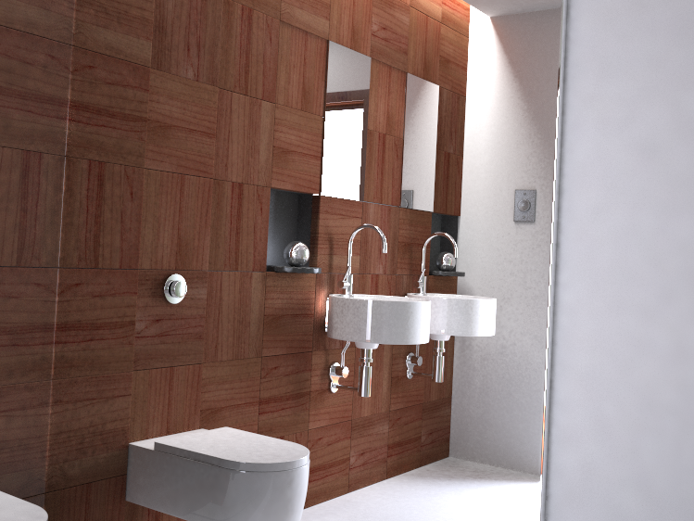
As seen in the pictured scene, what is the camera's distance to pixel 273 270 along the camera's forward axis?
1864mm

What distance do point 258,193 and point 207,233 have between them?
0.61ft

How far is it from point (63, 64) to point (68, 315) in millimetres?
708

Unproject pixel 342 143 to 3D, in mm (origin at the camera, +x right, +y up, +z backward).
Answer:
(-10, 253, -1766)

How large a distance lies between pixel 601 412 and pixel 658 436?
10cm

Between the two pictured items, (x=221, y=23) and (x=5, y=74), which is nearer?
(x=221, y=23)

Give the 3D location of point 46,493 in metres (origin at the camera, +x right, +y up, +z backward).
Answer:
(-0.84, -0.65, -2.31)

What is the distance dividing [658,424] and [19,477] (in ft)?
5.49

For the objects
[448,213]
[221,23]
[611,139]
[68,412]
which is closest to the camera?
[611,139]

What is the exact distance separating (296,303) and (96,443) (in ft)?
2.54

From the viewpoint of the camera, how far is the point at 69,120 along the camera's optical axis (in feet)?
7.55

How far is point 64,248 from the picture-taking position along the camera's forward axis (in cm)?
230

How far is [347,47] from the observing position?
176 cm

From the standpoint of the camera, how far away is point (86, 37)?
227 cm

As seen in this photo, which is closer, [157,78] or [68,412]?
[157,78]

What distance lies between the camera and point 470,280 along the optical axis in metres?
1.59

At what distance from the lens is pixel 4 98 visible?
2136 millimetres

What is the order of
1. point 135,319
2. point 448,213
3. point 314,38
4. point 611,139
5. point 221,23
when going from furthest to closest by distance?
point 135,319
point 221,23
point 314,38
point 448,213
point 611,139

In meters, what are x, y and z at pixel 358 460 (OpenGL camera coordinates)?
(0.02, -0.41, -1.72)

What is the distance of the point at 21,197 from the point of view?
2196mm

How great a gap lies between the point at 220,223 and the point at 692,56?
1.08 meters

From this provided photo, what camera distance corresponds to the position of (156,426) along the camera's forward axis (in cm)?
207

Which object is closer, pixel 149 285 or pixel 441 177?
pixel 441 177
